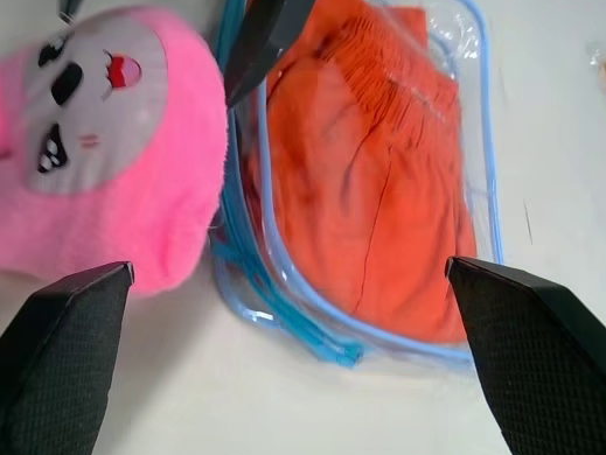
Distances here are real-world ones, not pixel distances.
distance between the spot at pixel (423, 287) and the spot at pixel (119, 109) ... 17.0 cm
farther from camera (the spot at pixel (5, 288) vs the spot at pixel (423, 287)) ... The spot at pixel (423, 287)
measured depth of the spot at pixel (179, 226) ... 12.5 cm
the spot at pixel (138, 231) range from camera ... 12.1 cm
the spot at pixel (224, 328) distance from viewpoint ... 18.8 cm
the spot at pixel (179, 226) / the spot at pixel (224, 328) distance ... 7.6 cm
